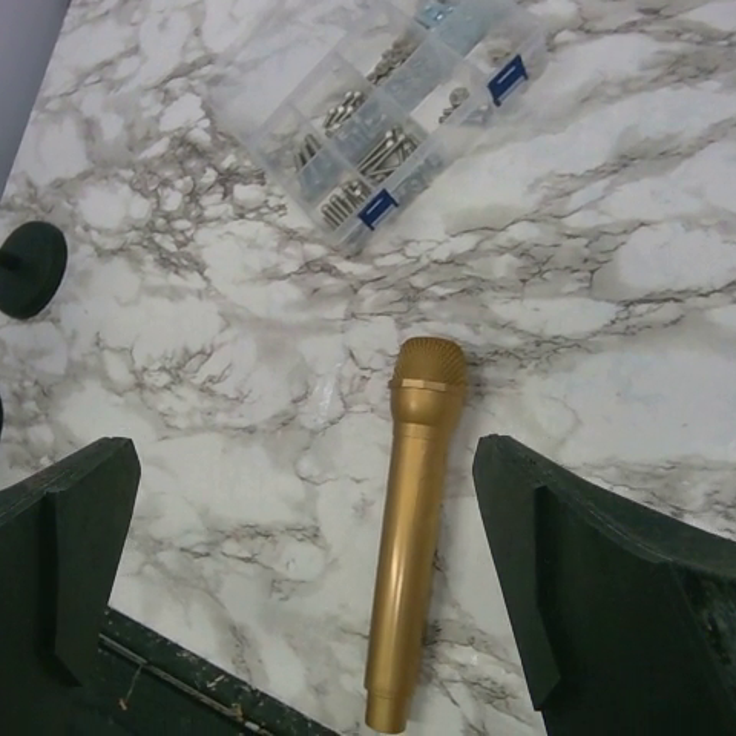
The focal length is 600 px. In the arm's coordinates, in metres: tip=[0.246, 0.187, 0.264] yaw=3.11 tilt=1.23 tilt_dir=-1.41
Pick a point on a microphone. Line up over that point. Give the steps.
Microphone: at (428, 384)
Going straight down, the gripper lands at: (521, 514)
Gap right in the picture ≈ -0.036 m
Gap up in the picture ≈ 0.074 m
Picture right, in the arm's axes = (cos(yaw), sin(yaw)) = (cos(3.11), sin(3.11)) = (-1.000, 0.032)
Picture up, in the arm's axes = (-sin(yaw), cos(yaw)) = (-0.032, -1.000)
Move = gap right × picture right + gap up × picture up = -0.036 × (-1.000, 0.032) + 0.074 × (-0.032, -1.000) = (0.034, -0.075) m
New position = tip + move = (0.246, 0.187) + (0.034, -0.075) = (0.280, 0.112) m
Length of the move = √(0.034² + (-0.075)²) = 0.082 m
Lined up before moving (within 0.02 m)? 0.082 ≥ 0.02, so no
